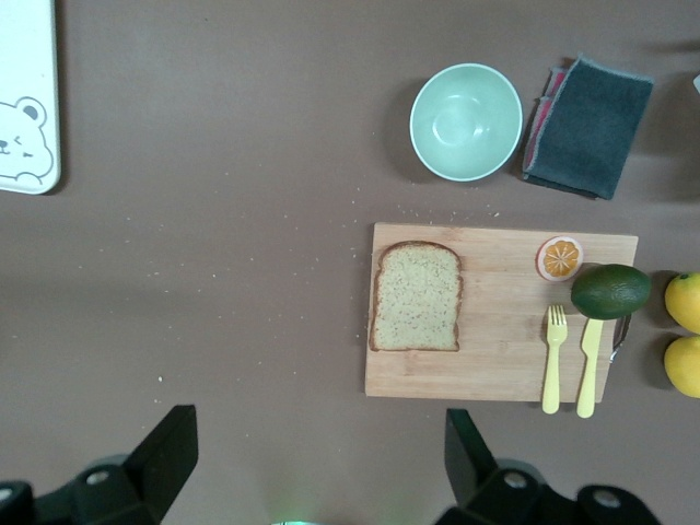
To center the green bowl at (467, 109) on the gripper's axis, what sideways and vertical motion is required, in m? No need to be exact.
Move the gripper 0.14 m to the right and 0.20 m up.
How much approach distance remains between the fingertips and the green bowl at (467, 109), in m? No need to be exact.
0.34 m ahead.
